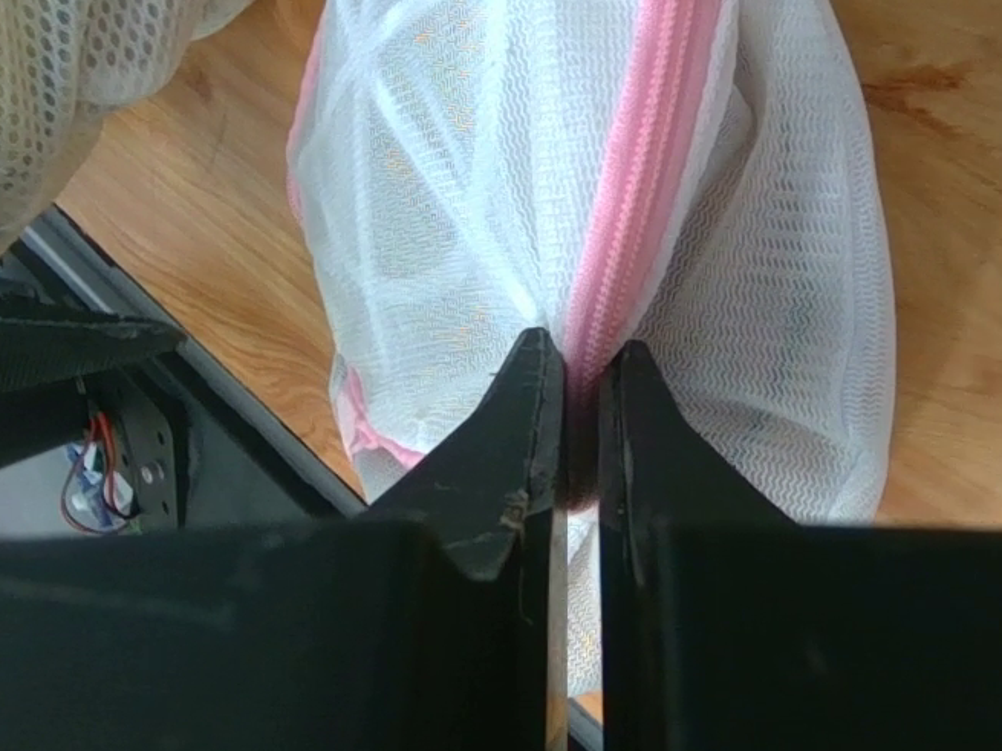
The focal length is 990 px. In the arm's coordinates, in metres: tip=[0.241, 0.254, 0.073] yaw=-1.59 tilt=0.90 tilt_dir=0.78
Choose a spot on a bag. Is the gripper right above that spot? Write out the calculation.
Bag: at (548, 104)
Where the gripper would land: (808, 253)
Error right in the picture ~ 0.000 m
Error up in the picture ~ 0.039 m
Picture right, in the arm's axes = (cos(yaw), sin(yaw)) = (cos(-1.59), sin(-1.59)) = (-0.019, -1.000)
Picture up, in the arm's axes = (-sin(yaw), cos(yaw)) = (1.000, -0.019)
Move = error right * picture right + error up * picture up = 0.000 * (-0.019, -1.000) + 0.039 * (1.000, -0.019) = (0.039, -0.001) m
New position = tip + move = (0.241, 0.254) + (0.039, -0.001) = (0.280, 0.253) m
Length of the move = sqrt(0.039**2 + (-0.001)**2) = 0.039 m
Lined up (within 0.02 m)? 0.039 >= 0.02, so no
